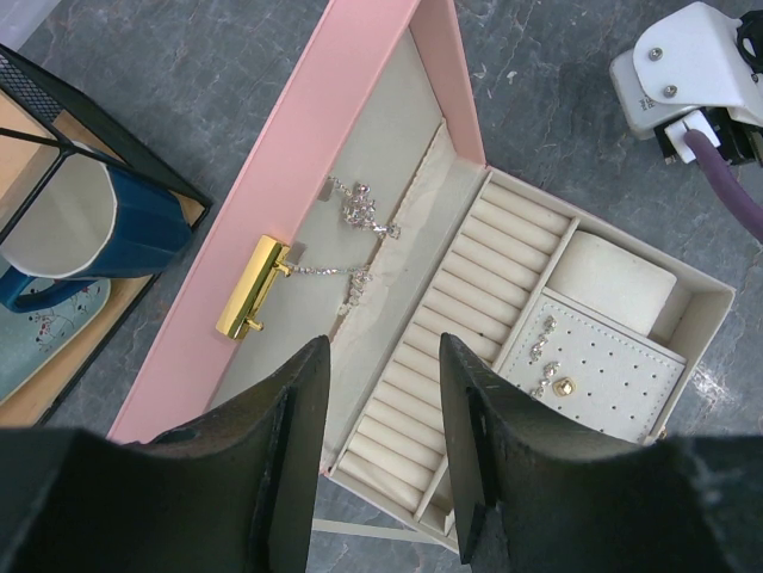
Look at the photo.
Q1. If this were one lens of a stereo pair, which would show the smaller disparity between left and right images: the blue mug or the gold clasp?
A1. the blue mug

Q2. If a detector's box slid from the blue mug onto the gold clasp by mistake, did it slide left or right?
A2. right

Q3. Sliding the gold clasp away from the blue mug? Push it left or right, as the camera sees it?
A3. right

